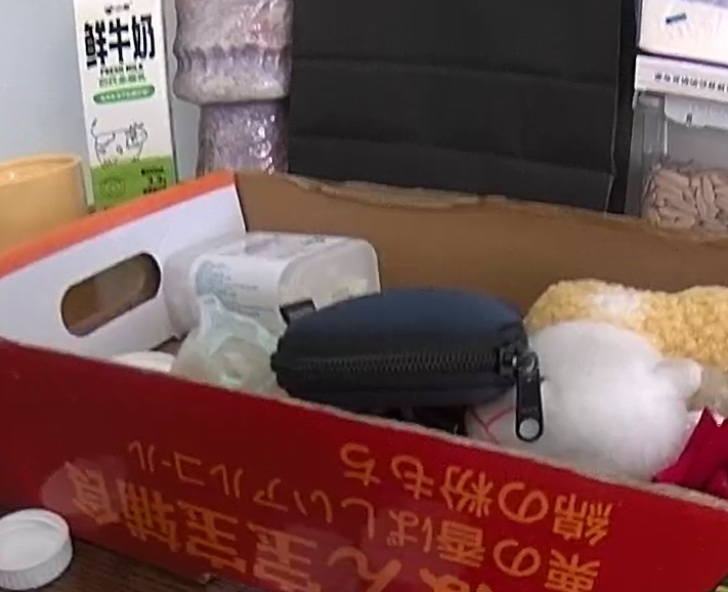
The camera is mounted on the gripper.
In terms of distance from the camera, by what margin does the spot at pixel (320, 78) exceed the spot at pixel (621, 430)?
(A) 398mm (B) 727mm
(A)

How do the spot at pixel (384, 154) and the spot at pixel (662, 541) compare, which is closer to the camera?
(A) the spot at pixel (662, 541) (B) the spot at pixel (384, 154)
(A)

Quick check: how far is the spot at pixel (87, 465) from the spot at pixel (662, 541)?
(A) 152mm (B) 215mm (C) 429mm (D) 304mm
(A)

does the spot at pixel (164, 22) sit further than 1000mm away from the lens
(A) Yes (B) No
(B)

